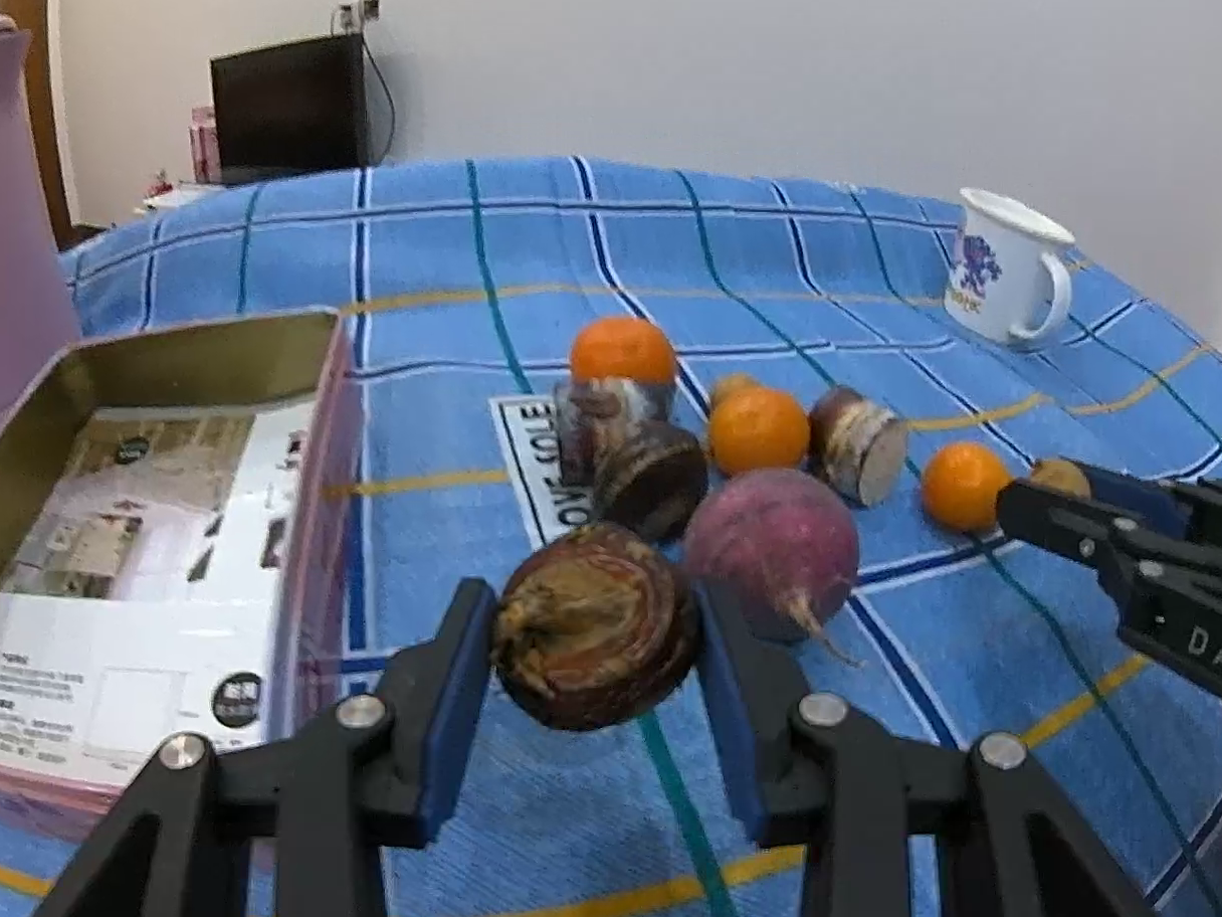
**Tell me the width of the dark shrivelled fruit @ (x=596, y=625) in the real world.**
3.7 centimeters

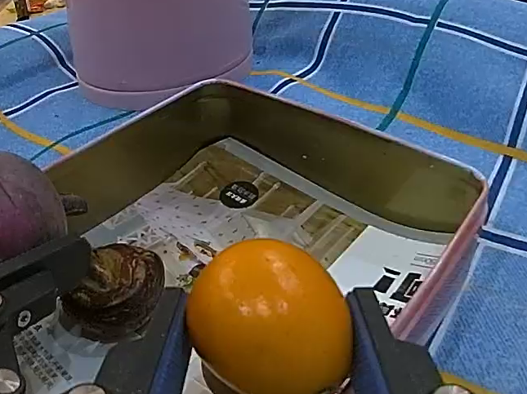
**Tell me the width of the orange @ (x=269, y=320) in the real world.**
3.9 centimeters

